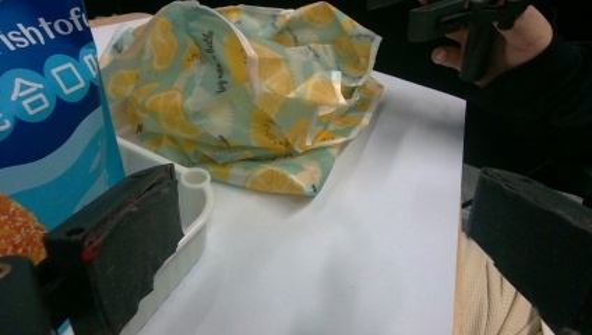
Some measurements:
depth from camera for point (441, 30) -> approximately 22.2 cm
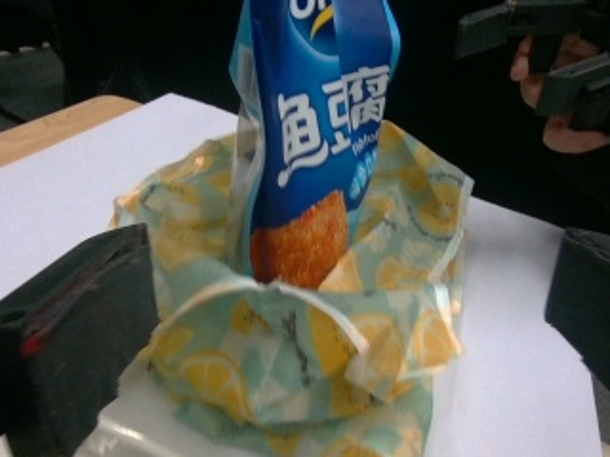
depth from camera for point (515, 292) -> approximately 34.0 cm
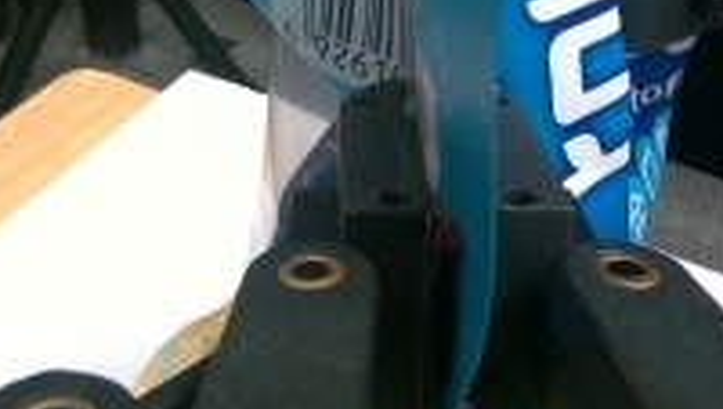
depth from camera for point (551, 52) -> approximately 13.8 cm
